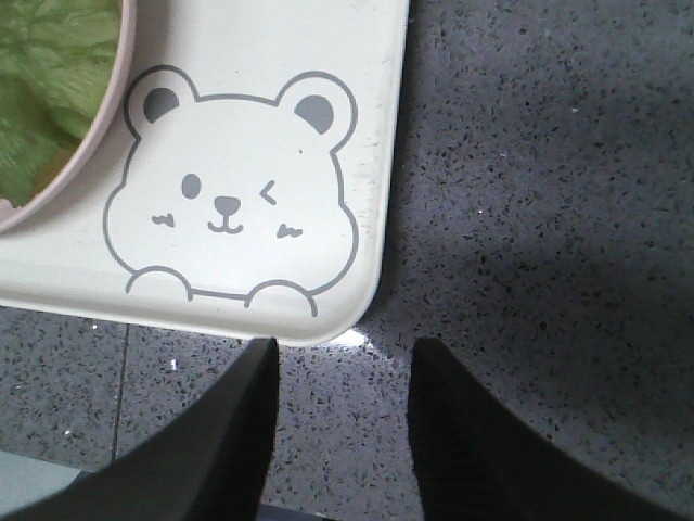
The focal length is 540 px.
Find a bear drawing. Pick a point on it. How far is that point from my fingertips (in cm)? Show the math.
Where the fingertips would meet: pixel (347, 377), depth ~ 12.0 cm
Bear drawing: pixel (228, 201), depth ~ 22.7 cm
Ahead = object depth - fingertip depth = 22.7 - 12.0 = 10.7 cm
Right of the fingertips ~ -5.0 cm
Down from the fingertips ~ -4.8 cm
Total distance = sqrt(ahead**2 + right**2 + down**2) = sqrt(10.7**2 + (-5.0)**2 + (-4.8)**2) = 12.7 cm
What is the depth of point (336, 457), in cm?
22.0
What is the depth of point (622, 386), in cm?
19.2
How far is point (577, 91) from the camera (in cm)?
19.7
